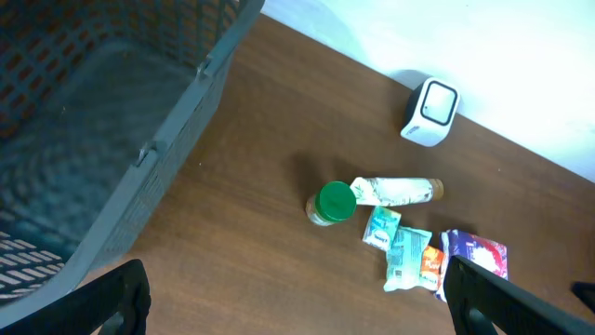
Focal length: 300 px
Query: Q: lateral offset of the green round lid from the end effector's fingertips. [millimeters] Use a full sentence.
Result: Lining my fingers up with the green round lid takes a sideways move of 61 millimetres to the right.
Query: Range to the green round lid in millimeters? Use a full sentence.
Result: The green round lid sits 504 millimetres from the camera.
